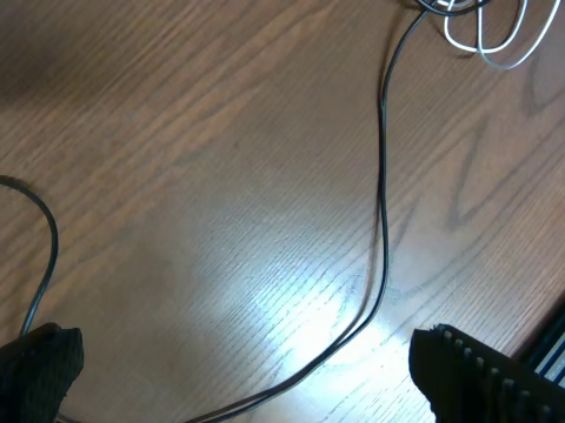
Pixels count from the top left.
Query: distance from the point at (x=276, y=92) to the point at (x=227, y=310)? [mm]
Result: About 198 mm.
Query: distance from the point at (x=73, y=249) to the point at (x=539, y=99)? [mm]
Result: About 467 mm.
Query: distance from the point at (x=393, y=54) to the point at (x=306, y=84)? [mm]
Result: About 89 mm.
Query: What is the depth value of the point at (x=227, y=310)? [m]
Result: About 0.337 m.
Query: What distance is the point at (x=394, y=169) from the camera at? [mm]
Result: About 371 mm.
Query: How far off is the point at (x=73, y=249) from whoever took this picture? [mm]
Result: About 299 mm.
